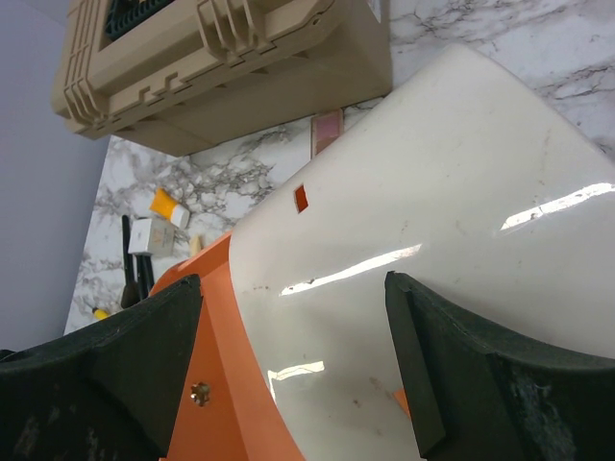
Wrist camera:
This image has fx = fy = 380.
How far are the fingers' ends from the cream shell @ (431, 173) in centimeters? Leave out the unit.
7.1
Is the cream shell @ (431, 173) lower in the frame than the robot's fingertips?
no
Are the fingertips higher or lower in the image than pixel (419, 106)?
lower
